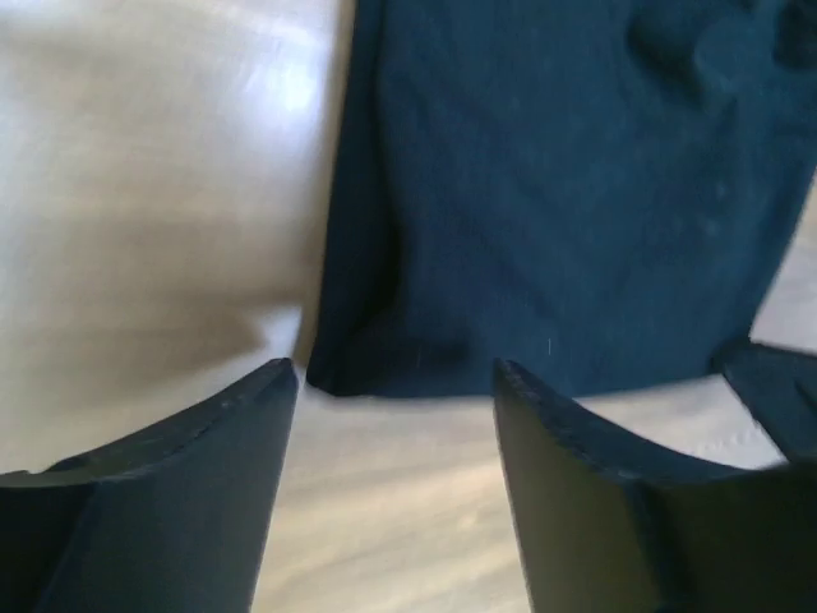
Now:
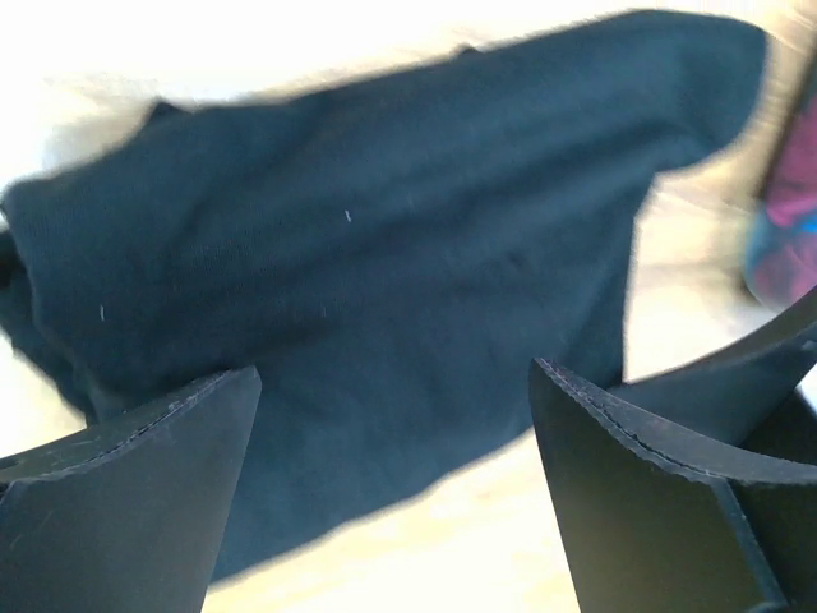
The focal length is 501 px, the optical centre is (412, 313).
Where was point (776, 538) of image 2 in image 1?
on the gripper
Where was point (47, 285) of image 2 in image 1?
moved
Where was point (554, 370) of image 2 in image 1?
on the gripper
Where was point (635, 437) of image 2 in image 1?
on the gripper
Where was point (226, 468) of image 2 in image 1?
on the gripper
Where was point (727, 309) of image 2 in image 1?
out of view
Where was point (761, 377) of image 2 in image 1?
out of view
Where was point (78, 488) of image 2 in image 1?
on the gripper
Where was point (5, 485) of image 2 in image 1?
on the gripper
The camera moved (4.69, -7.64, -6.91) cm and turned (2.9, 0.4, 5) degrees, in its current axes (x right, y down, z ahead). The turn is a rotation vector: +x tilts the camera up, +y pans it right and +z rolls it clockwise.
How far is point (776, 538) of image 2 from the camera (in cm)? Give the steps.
Match in image 1: it moves with the camera, so can't triangulate
Depth by eye ≈ 5.3 cm
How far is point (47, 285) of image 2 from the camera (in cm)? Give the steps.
Match in image 1: it moved, so can't triangulate
Depth by eye ≈ 14.9 cm
